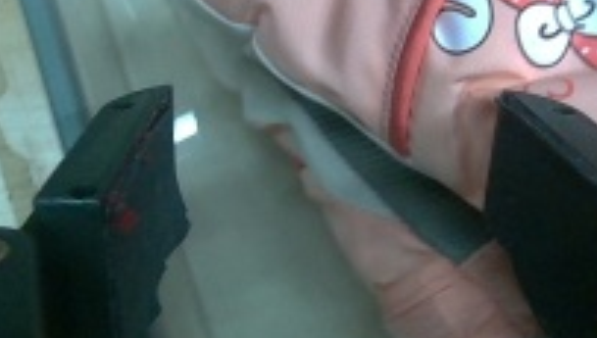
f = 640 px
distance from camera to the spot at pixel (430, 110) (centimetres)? 9.4 centimetres.
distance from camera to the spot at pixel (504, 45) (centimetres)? 9.4 centimetres.
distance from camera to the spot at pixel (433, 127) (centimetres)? 9.5 centimetres.
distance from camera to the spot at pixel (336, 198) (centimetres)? 12.8 centimetres.
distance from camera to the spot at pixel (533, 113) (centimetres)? 8.2 centimetres.
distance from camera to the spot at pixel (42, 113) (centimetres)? 19.0 centimetres.
